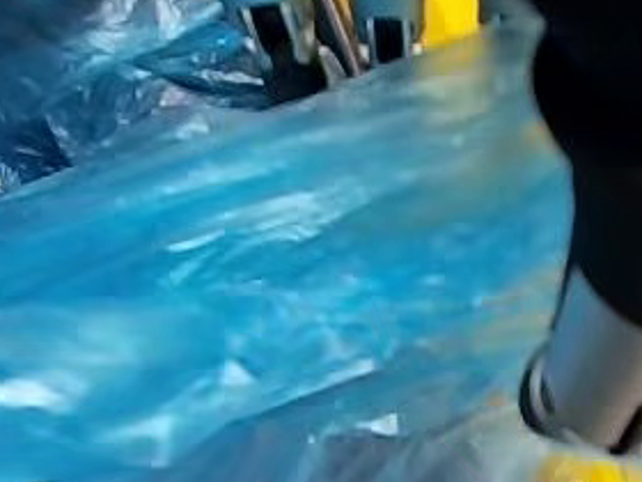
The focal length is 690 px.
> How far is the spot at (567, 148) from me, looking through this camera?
about 0.059 meters
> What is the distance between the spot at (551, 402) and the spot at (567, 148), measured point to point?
about 0.043 meters
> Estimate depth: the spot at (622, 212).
about 0.058 meters
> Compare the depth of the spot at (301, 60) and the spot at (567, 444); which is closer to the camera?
the spot at (567, 444)
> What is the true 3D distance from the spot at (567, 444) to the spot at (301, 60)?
about 0.111 meters
